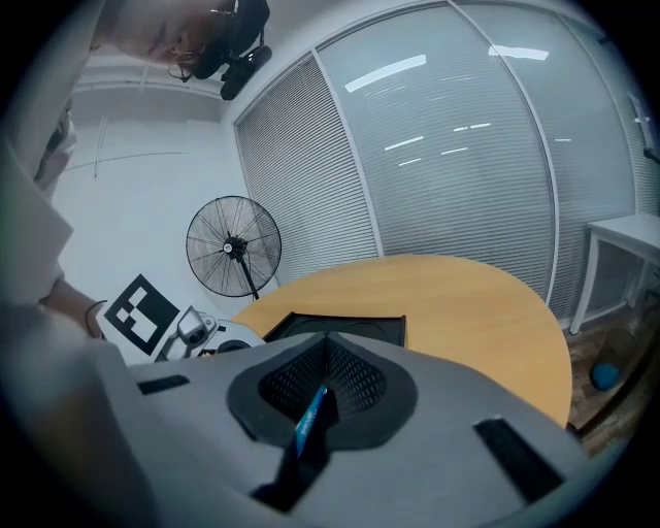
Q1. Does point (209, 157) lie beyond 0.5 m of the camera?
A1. Yep.

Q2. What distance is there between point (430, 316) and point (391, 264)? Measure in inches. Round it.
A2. Approximately 15 in.

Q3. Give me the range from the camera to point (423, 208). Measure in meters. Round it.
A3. Approximately 0.75 m.

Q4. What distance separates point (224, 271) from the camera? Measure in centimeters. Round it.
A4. Approximately 108 cm.

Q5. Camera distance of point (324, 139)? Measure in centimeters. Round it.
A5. Approximately 87 cm.

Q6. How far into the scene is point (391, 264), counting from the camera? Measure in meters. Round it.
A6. Approximately 0.69 m.

